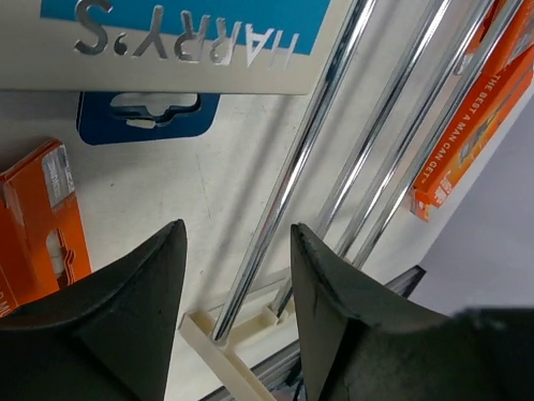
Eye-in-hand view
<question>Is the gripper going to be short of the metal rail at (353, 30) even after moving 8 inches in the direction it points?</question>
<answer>no</answer>
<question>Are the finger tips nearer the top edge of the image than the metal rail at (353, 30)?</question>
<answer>no</answer>
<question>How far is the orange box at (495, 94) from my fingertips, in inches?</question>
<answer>14.1 inches</answer>
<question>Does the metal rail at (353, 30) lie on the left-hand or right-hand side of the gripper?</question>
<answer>right</answer>
